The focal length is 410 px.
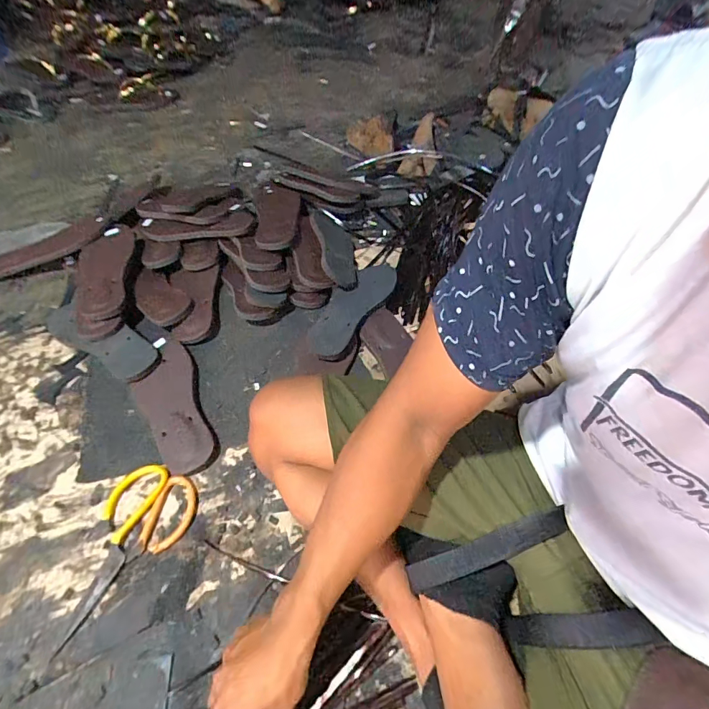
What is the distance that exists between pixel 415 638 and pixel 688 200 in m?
0.442

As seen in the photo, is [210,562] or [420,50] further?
[420,50]

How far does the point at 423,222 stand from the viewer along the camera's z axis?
85.2 centimetres

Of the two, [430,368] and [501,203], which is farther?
[430,368]

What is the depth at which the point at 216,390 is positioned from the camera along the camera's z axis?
640mm

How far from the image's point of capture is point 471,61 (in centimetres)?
123.8

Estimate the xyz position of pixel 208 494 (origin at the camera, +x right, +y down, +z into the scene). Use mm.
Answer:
(-200, 191, 561)

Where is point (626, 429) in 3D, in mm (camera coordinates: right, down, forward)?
(154, 43, 233)

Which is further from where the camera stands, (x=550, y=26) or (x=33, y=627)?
(x=550, y=26)

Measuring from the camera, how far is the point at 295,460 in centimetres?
46.3

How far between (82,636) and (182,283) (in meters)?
0.515

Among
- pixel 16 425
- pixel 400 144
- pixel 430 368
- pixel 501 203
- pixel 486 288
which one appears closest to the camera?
pixel 501 203

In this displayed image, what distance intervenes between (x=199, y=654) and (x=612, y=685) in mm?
404

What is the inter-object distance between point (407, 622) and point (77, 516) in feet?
1.430

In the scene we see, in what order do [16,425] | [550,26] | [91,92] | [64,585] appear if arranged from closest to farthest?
[64,585] < [16,425] < [550,26] < [91,92]

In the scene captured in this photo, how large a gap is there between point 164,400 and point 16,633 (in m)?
0.305

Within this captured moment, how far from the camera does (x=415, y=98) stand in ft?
4.019

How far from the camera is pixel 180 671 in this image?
1.466 feet

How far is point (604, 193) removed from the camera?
0.189 meters

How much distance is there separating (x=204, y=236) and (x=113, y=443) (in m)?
0.406

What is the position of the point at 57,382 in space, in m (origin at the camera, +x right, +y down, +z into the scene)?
(-0.465, 0.043, 0.643)

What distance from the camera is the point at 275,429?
47.1 centimetres

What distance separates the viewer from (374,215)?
2.951ft
